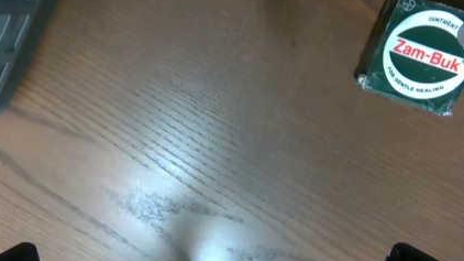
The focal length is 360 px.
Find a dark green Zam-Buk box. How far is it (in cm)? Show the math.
Position in the image: (428, 42)
Endpoints: (407, 103), (442, 4)
Span in the image = √((442 − 407)² + (103 − 4)²) = 105 px
True span ≈ 6.4 cm
Distance = focal length × true span / span in the image = 360 × 6.4 / 105 = 21.9 cm
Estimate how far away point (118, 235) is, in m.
0.325
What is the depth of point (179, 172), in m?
0.301
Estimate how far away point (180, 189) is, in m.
0.305
